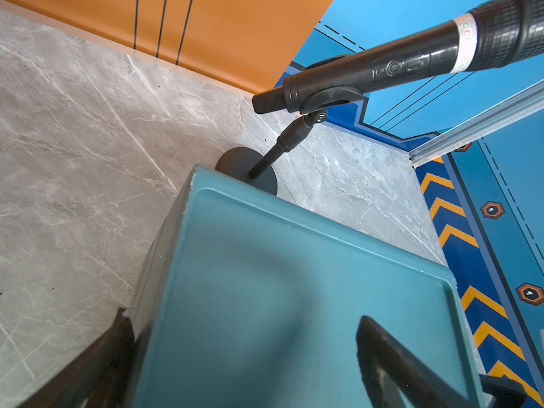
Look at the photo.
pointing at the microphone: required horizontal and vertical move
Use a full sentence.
To face the microphone head-on, the hand should translate 17.3 cm to the right and 11.4 cm up.
